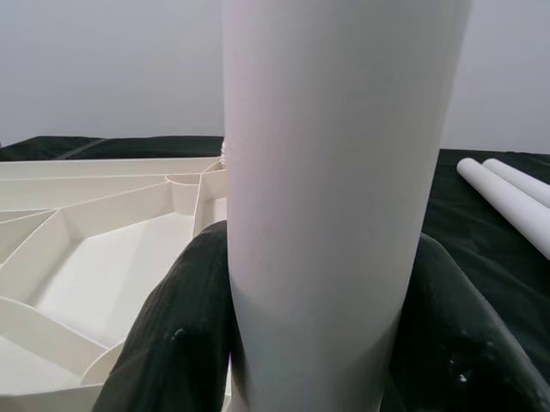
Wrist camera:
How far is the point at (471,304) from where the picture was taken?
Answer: 5.8 cm.
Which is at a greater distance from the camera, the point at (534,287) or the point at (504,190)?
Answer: The point at (504,190).
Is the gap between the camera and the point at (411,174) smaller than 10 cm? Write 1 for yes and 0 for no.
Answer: 1
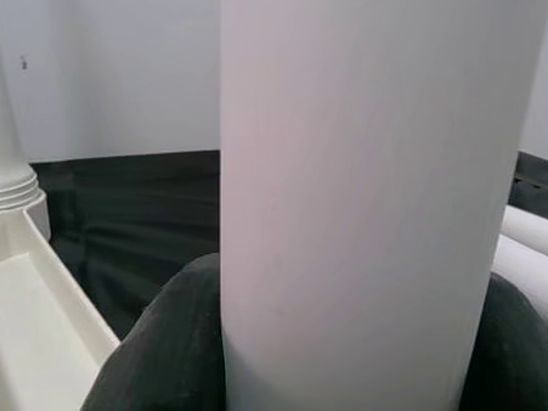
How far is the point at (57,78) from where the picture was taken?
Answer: 51.7 cm.
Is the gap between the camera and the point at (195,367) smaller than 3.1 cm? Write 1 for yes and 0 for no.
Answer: 0
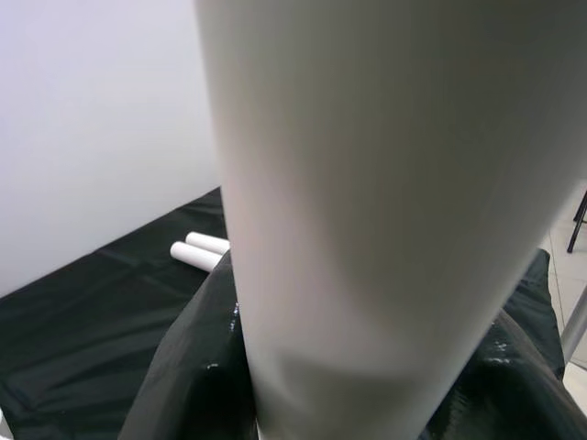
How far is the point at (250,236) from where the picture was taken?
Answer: 5.8 cm.
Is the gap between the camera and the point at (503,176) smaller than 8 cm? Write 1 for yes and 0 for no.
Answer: 1
